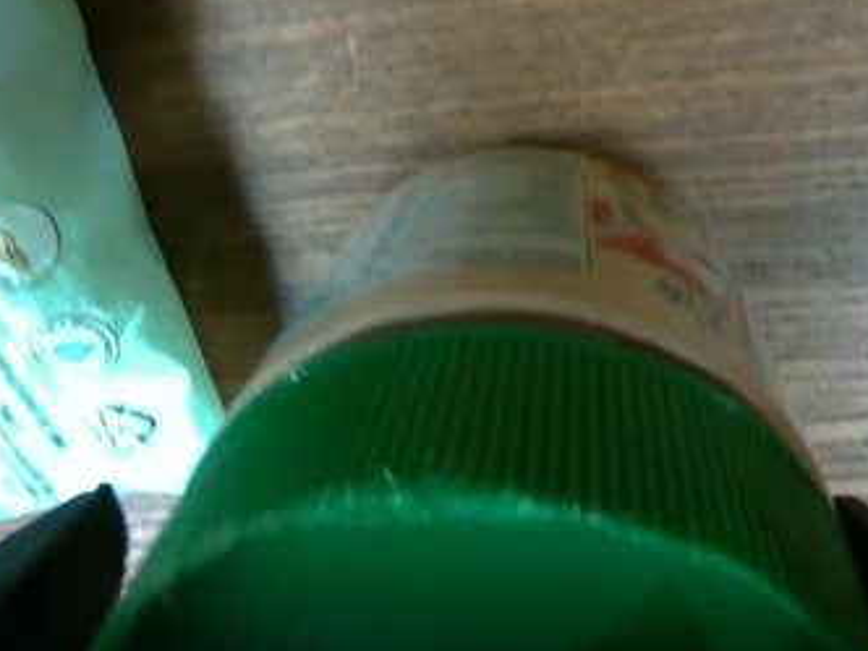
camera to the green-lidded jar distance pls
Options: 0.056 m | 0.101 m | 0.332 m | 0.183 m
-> 0.056 m
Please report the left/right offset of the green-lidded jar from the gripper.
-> Right 0.003 m.
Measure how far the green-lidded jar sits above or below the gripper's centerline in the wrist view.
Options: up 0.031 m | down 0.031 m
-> up 0.031 m
